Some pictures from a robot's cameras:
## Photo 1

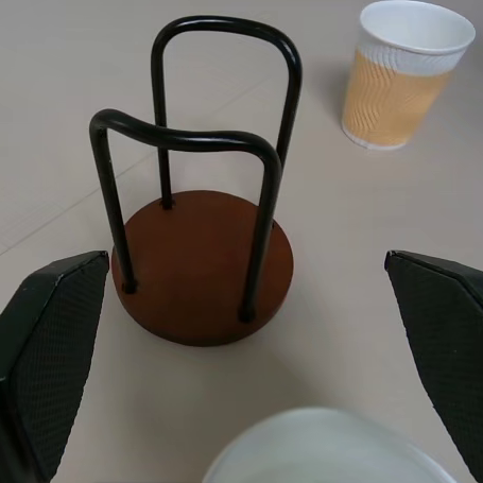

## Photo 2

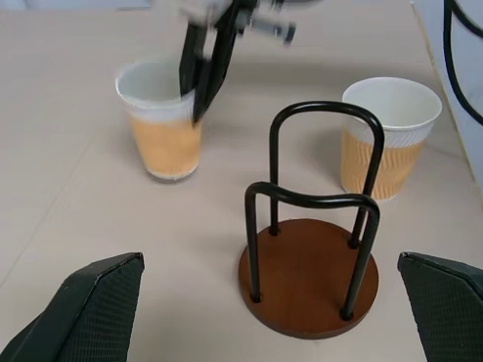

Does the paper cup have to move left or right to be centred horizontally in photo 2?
right
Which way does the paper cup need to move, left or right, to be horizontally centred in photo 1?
left
